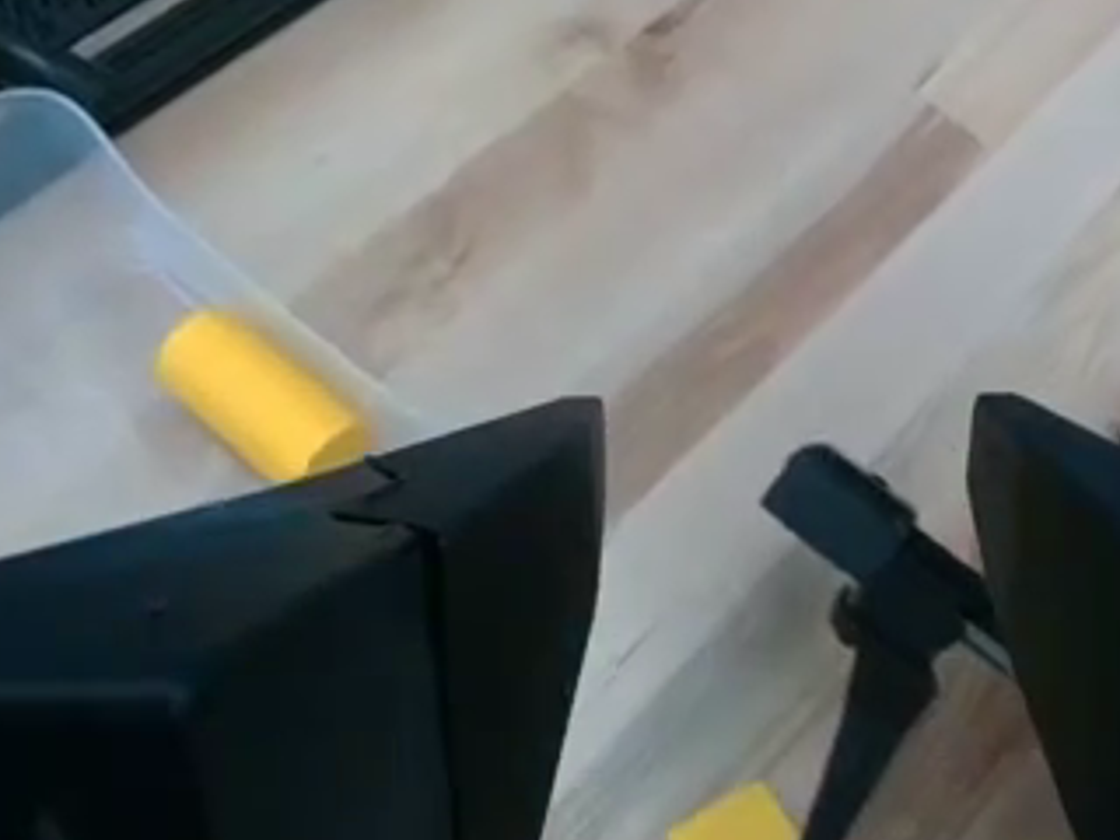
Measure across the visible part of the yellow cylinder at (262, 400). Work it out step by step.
Real size ~ 3.0 cm
Edge pixels: (228, 444), (293, 362)
Apparent size = sqrt((293 - 228)**2 + (444 - 362)**2) = 105 px
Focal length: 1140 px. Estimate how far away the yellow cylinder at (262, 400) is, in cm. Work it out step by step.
Depth = focal length * real size / apparent size = 1140 * 3.0 / 105 = 32.6 cm
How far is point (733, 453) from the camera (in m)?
0.37
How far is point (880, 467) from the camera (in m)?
0.37
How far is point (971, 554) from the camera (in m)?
0.36
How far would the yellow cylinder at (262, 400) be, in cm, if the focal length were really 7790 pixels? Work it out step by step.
Depth = focal length * real size / apparent size = 7790 * 3.0 / 105 = 222.6 cm
